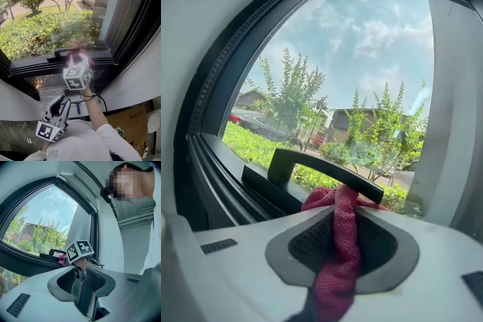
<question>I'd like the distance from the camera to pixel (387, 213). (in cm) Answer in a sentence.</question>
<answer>The z-distance from the camera to pixel (387, 213) is 8.2 centimeters.</answer>
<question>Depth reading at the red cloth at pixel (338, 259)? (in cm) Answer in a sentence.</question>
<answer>The red cloth at pixel (338, 259) has a depth from the camera of 8.5 centimeters.</answer>
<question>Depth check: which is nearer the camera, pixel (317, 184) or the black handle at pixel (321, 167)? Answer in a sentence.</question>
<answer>Comparing pixel (317, 184) and the black handle at pixel (321, 167), the smaller distance from the camera belongs to the black handle at pixel (321, 167).</answer>
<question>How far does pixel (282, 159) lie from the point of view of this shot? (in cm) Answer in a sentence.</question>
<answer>Pixel (282, 159) lies at roughly 13.2 centimeters from the camera.</answer>
